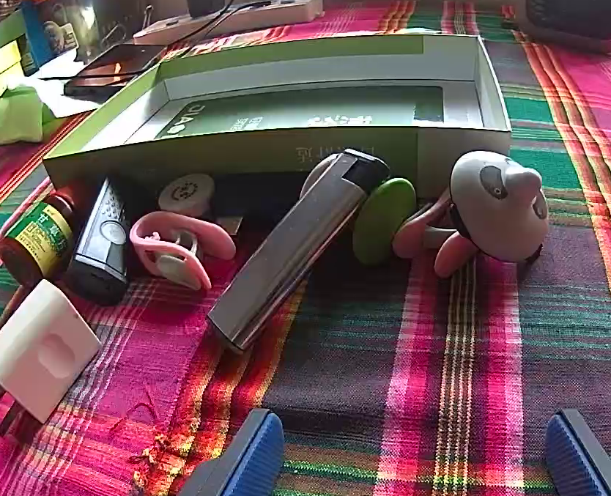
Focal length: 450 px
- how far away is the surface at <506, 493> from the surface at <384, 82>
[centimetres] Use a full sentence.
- Taking depth into account, the surface at <384, 82> and the surface at <506, 493> are 27.0 cm apart.
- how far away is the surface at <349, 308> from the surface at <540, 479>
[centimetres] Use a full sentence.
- Taking depth into account, the surface at <540, 479> and the surface at <349, 308> are 8.4 cm apart.
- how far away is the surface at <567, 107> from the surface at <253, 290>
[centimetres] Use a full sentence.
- Taking depth into account, the surface at <253, 290> and the surface at <567, 107> are 23.9 cm apart.
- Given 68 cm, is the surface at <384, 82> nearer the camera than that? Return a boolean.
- true
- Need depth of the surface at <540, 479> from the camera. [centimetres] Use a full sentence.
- Relative to the camera, the surface at <540, 479> sits at a depth of 9.5 cm.
